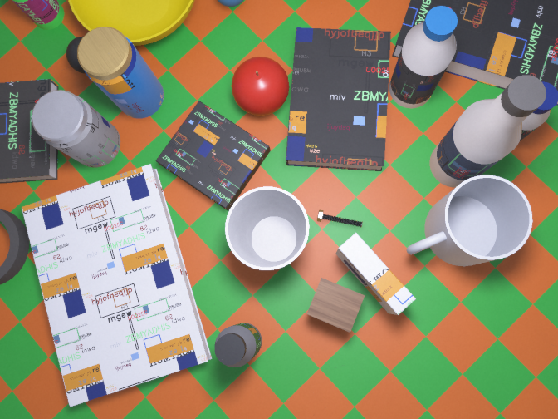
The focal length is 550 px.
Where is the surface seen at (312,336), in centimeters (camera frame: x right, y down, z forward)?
(4.0, 15.0, 64.5)

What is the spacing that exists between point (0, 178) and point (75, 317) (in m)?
0.202

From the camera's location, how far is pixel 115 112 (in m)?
0.708

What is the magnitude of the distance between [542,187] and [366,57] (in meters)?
0.264

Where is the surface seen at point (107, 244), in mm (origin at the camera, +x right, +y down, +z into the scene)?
(-205, 42, 653)

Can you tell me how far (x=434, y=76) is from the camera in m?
0.588

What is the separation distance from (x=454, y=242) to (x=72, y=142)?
1.381 ft

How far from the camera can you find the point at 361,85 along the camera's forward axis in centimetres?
66.5

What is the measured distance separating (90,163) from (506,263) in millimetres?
515

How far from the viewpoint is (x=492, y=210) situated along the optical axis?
2.115ft

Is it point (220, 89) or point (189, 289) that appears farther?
point (220, 89)

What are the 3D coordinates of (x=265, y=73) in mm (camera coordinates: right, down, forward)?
(-16, -158, 636)

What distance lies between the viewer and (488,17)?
0.662m

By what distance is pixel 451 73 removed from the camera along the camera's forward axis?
0.687 metres

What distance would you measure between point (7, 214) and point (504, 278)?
23.83 inches

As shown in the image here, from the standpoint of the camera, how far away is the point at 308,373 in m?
0.639

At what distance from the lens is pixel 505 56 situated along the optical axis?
0.653 metres

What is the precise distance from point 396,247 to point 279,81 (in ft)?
0.791

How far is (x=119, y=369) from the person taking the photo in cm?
62.8
